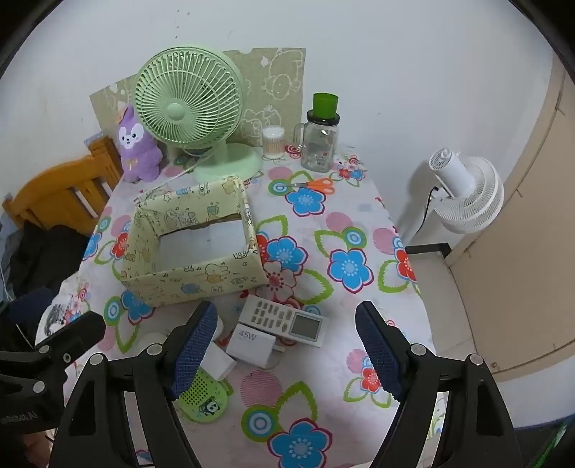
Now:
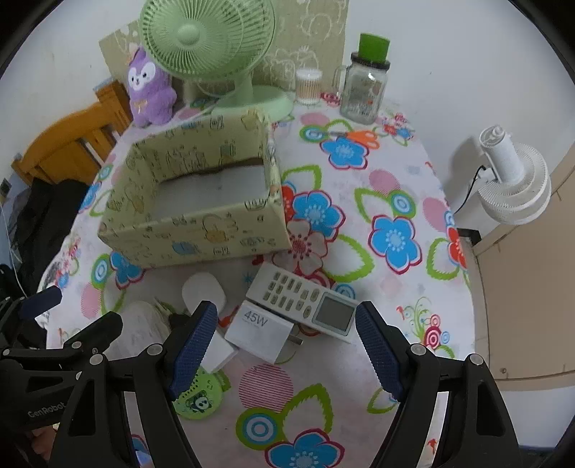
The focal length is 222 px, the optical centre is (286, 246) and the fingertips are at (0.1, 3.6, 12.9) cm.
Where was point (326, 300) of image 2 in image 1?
[298, 318]
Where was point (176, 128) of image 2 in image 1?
[172, 193]
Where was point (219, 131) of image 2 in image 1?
[206, 195]
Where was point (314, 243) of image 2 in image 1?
[285, 277]
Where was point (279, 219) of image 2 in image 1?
[258, 263]
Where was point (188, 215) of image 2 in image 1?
[195, 264]
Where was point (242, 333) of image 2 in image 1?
[238, 348]
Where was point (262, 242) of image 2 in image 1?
[247, 280]
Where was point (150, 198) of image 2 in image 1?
[153, 250]
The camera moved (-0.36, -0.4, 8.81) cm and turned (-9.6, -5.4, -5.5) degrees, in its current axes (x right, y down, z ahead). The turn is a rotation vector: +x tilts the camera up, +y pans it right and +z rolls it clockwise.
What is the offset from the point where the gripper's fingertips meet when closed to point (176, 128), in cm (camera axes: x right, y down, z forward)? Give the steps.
Match in image 1: (172, 193)
Lens distortion: too large to triangulate
Estimated depth ≈ 23.3 cm
Right of the camera ≈ -14.2 cm
Down from the camera ≈ -15.3 cm
From the fingertips = (right, down, depth) - fingertips = (-14.2, -15.3, 23.3) - (0.1, 3.6, 12.9) = (-14.3, -18.9, 10.4) cm
Between the fingers? no
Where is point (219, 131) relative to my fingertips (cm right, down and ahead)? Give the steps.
Match in image 1: (206, 195)
Lens distortion: too large to triangulate
Estimated depth ≈ 24.8 cm
Right of the camera ≈ -8.6 cm
Down from the camera ≈ -14.8 cm
From the fingertips = (right, down, depth) - fingertips = (-8.6, -14.8, 24.8) - (0.1, 3.6, 12.9) = (-8.7, -18.4, 11.9) cm
Between the fingers? no
